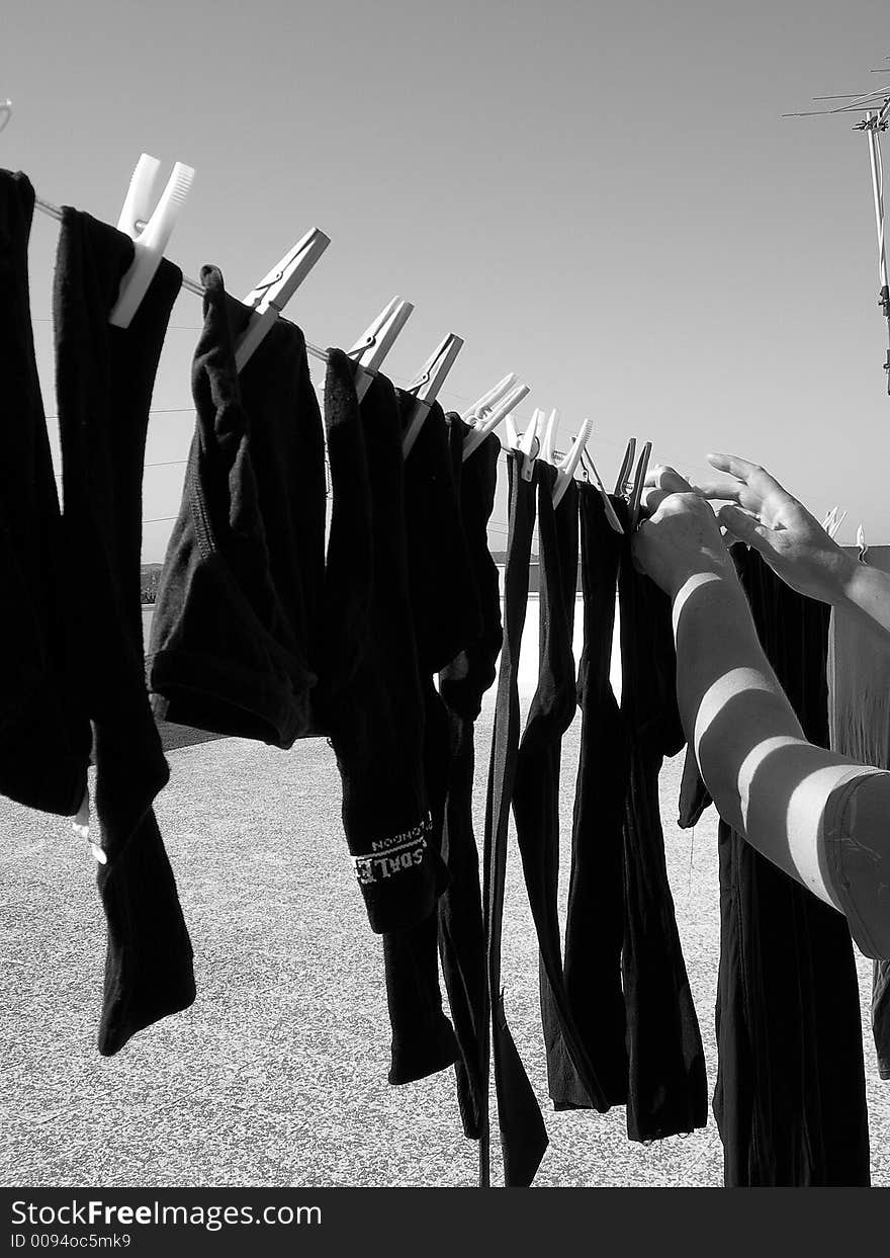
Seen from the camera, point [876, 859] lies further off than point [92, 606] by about 3.7 in.
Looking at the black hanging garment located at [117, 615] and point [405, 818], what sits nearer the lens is the black hanging garment located at [117, 615].
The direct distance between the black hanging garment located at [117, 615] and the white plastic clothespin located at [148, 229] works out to 7.0 in.
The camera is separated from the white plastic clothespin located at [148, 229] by 24.2 in.
